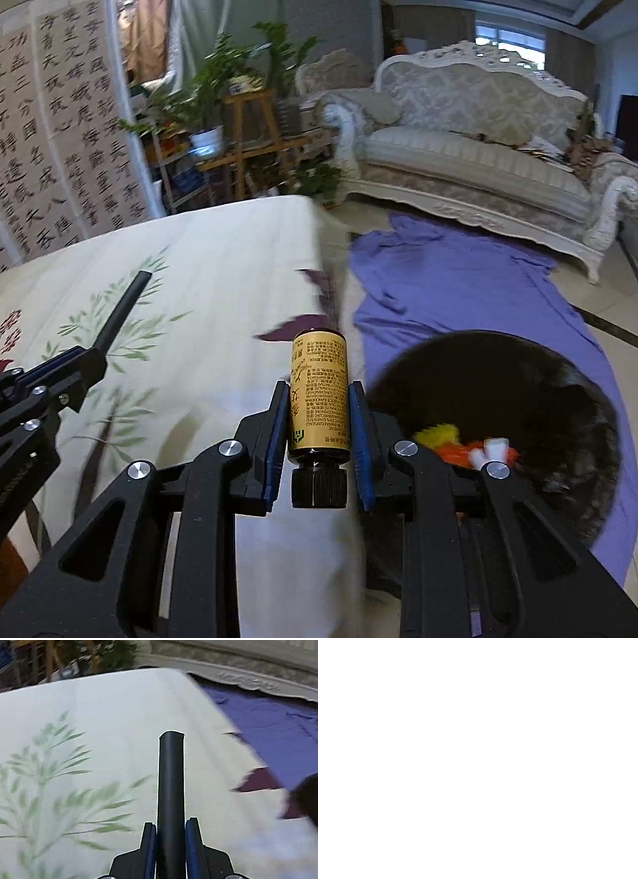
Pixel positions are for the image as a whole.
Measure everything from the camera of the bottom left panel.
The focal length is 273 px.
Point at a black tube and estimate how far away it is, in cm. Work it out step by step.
Position in the image: (170, 803)
Edge pixels: (157, 817), (184, 817)
Span in pixels = 184 - 157 = 27 px
Real span: about 1.3 cm
Depth = focal length * real span / span in pixels = 273 * 1.3 / 27 = 13.1 cm
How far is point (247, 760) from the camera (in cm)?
25.4
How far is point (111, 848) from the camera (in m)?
0.180
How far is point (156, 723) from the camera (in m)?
0.293
